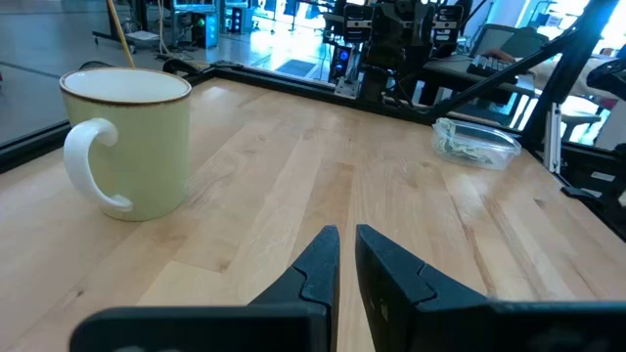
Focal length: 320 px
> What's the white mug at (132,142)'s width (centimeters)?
9.7 cm
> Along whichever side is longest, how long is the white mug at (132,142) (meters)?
0.142 m
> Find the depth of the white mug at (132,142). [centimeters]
25.3 cm
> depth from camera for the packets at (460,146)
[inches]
22.2 in
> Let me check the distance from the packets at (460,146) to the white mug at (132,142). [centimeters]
51.1 cm
